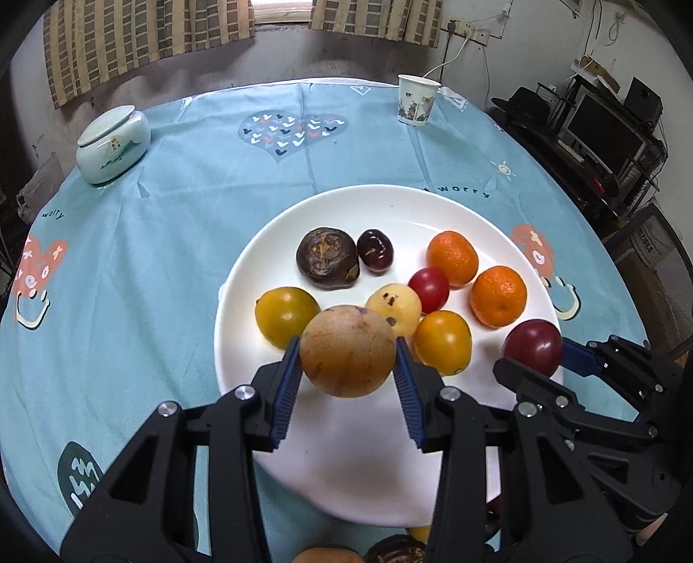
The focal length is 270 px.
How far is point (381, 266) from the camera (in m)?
0.20
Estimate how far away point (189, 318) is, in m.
0.17
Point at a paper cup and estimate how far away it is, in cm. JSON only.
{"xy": [415, 98], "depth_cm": 35.0}
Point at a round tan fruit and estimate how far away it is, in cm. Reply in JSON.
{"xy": [347, 350], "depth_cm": 9.7}
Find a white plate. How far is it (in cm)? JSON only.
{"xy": [346, 476], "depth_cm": 12.2}
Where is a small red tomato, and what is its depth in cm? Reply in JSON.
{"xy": [428, 289], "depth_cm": 17.6}
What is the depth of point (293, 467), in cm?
11.1
